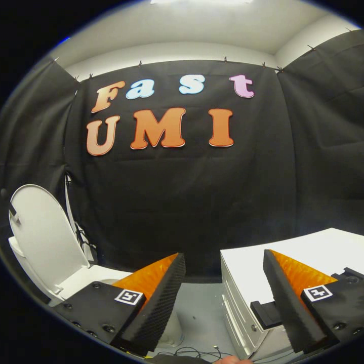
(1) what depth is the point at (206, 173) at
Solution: 41.1 inches
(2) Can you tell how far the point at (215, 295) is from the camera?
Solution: 35.3 inches
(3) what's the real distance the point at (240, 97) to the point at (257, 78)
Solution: 12.6 inches
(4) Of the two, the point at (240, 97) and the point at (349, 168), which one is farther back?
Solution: the point at (240, 97)
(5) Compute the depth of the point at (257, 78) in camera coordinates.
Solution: 38.3 inches
